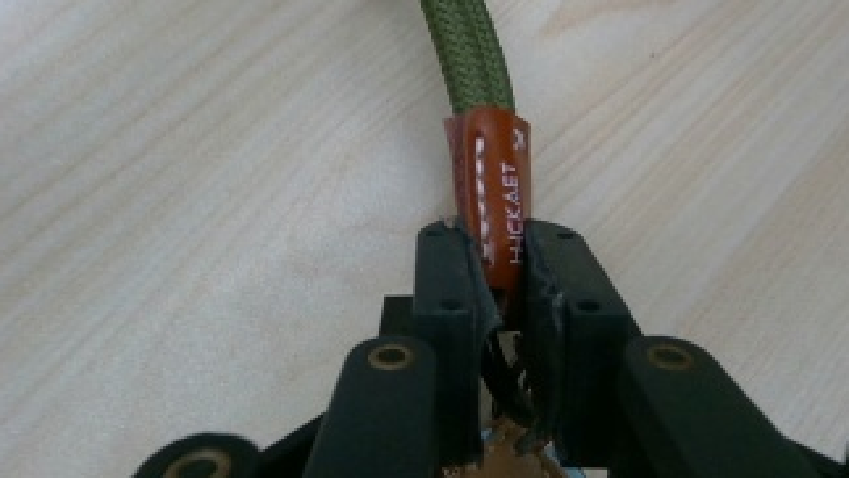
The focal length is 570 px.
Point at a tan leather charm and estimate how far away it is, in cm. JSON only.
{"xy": [484, 132], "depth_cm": 8.6}
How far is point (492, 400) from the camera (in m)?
0.08
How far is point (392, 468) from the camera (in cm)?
5.0
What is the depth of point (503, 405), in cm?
8.3
